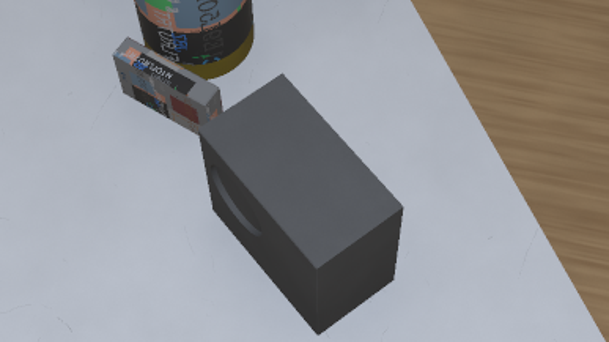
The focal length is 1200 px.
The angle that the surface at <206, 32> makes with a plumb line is 0°.
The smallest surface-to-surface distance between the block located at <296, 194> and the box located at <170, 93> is 3.1 centimeters.
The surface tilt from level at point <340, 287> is 90°.
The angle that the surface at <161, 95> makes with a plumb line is 0°.
